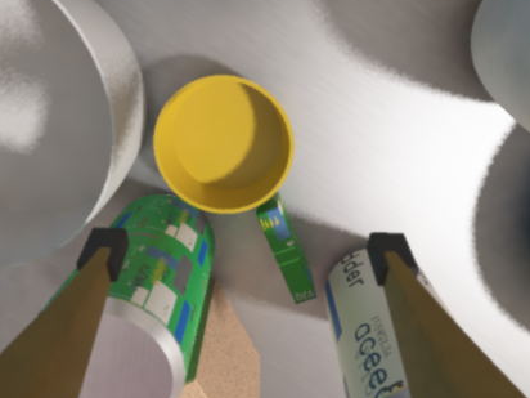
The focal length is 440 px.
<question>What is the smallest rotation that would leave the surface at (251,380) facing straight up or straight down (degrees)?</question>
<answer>90</answer>
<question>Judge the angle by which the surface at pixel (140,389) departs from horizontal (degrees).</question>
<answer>0</answer>
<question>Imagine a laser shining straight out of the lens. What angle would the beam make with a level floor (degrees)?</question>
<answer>70</answer>
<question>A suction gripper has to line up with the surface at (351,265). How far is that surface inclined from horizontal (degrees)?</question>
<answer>90</answer>
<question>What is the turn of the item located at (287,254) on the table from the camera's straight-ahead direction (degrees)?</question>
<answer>22</answer>
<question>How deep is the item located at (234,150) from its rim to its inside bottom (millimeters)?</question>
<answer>25</answer>
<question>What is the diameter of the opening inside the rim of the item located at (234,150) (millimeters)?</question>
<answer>71</answer>
